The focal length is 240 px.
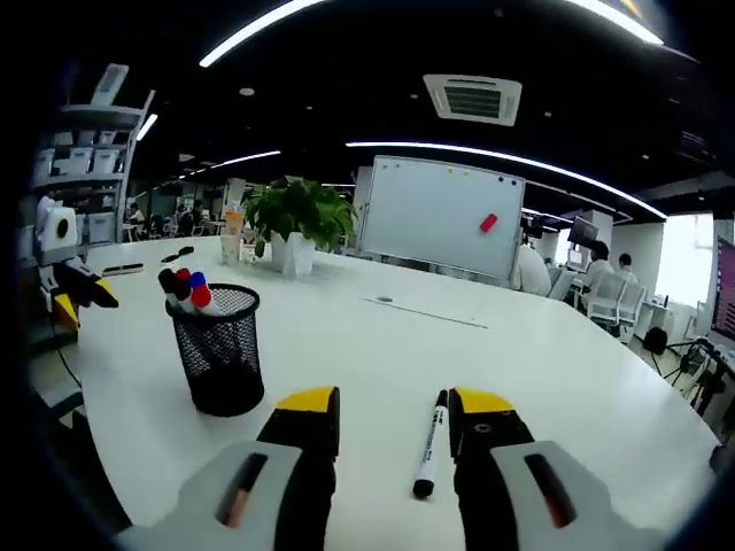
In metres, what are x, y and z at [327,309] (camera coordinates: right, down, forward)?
(-0.115, 0.057, 0.472)

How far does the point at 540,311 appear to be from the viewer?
0.708 meters

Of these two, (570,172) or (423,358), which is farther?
(570,172)

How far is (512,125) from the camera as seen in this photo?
7.210 ft

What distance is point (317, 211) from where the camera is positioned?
0.638m

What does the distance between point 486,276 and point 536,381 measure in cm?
109.4

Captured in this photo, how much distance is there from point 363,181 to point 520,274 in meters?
3.809

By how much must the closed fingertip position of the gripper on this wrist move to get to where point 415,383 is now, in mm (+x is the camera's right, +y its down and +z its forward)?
(24, 67, 140)

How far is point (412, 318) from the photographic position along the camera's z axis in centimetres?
50.0

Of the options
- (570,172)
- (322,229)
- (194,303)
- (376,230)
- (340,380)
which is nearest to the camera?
(194,303)

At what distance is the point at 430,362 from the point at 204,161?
21.486 feet

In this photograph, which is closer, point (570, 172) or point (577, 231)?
point (577, 231)

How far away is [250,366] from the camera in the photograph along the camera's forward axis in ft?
0.583

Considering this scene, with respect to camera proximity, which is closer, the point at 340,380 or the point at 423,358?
the point at 340,380

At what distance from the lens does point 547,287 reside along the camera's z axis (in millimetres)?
1561

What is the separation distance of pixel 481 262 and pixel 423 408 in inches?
47.04

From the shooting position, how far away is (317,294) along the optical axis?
1.838ft

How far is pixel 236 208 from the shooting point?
75.1 cm

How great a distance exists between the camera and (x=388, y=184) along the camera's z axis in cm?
135.5

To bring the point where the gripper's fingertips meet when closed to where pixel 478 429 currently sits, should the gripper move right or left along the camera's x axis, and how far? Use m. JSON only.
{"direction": "right", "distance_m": 0.022}

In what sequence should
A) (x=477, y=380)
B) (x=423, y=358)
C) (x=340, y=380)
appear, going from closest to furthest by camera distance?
(x=340, y=380) < (x=477, y=380) < (x=423, y=358)

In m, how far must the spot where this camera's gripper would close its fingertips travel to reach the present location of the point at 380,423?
0.104

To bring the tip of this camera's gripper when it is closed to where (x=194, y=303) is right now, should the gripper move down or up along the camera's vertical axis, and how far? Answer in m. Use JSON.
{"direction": "up", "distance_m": 0.040}

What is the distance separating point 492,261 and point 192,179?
6.336 m

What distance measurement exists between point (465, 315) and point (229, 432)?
1.780 ft

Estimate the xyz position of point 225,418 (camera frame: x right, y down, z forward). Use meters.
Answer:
(-0.139, 0.120, 0.151)

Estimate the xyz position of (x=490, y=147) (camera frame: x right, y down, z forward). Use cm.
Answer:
(170.9, -216.8, 324.0)
